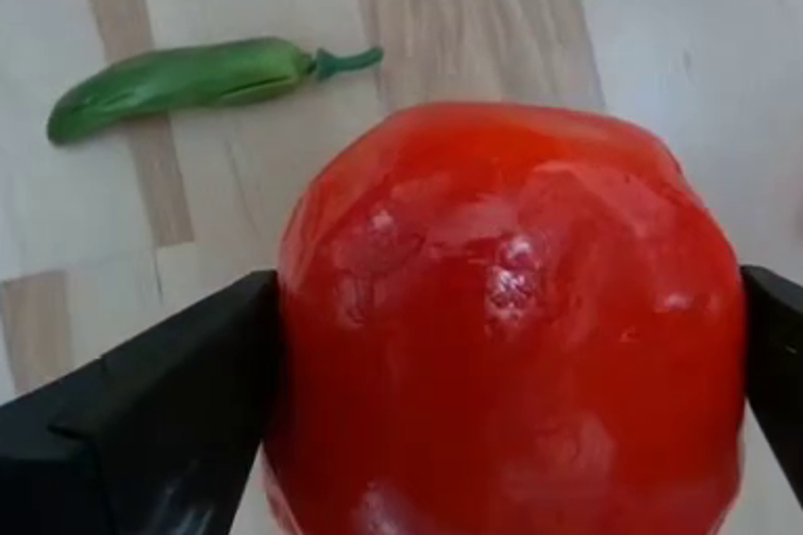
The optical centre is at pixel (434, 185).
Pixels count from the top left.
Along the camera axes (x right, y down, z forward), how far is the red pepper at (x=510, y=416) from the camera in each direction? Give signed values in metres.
0.008, 0.026, 0.077
